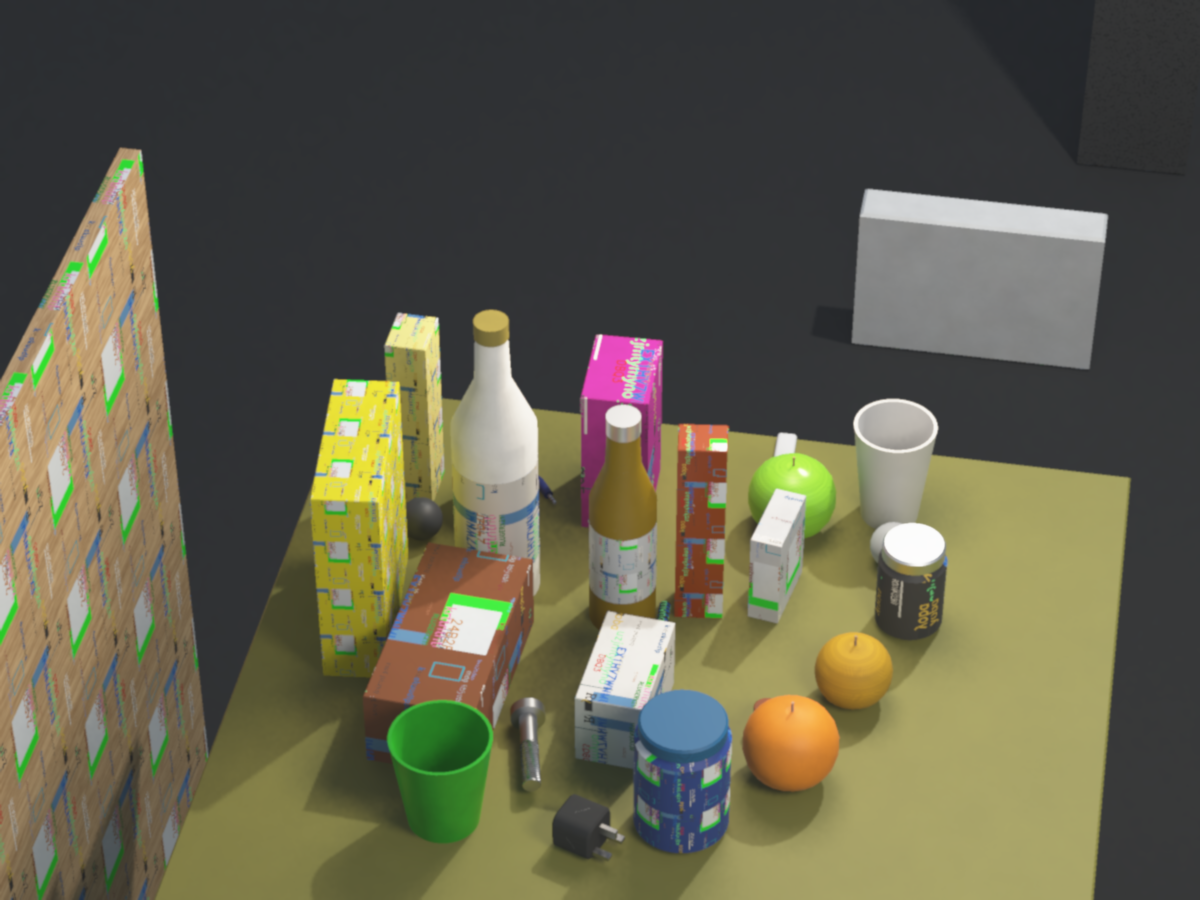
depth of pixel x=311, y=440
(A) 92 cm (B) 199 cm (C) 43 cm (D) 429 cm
(D)
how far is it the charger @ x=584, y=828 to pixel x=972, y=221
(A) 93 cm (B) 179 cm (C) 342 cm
(B)
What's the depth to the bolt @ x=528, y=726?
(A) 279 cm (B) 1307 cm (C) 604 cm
(A)
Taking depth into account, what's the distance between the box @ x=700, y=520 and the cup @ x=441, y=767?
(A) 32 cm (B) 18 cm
(A)
